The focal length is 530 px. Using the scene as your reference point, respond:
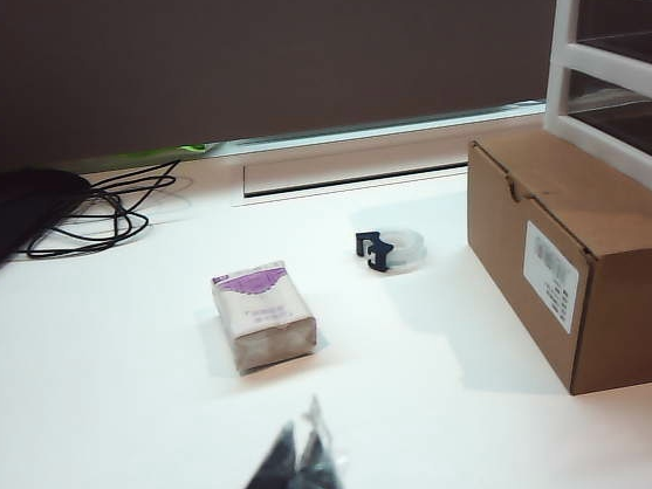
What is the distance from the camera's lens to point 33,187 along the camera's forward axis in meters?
0.61

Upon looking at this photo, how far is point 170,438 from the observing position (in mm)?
295

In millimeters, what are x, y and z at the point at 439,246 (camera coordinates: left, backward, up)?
(-95, -438, -1)

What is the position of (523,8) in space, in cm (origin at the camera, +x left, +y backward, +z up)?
(-23.8, -62.9, 28.4)

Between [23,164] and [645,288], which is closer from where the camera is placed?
[645,288]

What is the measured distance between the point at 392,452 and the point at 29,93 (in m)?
0.60

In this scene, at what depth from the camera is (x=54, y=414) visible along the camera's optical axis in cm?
32.0

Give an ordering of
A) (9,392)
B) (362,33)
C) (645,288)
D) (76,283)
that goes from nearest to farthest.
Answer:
(645,288)
(9,392)
(76,283)
(362,33)

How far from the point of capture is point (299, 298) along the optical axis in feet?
1.14

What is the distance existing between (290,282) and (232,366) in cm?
6.6

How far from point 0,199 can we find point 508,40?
1.982ft

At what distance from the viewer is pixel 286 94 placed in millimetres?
660

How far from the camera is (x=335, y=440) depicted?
28.2cm

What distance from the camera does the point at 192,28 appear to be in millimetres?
616

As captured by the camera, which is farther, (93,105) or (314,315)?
(93,105)

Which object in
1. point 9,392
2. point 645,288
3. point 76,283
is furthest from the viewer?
point 76,283

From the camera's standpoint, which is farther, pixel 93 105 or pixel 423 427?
pixel 93 105

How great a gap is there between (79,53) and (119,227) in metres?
0.24

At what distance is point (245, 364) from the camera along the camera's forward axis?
33.0 cm

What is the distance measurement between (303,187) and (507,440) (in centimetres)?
35.8

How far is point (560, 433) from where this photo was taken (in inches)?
10.62

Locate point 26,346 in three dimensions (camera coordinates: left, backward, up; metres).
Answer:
(0.206, -0.379, -0.070)

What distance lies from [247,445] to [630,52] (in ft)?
1.03
